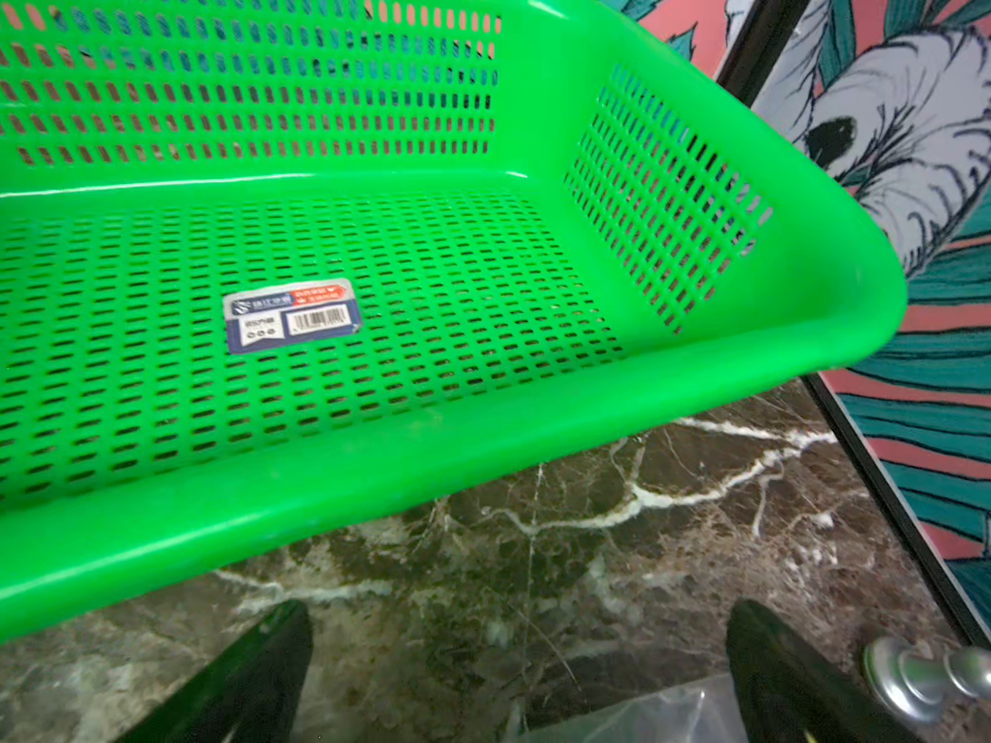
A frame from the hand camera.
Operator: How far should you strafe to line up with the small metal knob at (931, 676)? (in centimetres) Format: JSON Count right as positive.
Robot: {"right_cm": 16.5}
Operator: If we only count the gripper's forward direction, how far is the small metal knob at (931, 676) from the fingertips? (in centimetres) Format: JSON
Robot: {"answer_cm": 3.8}
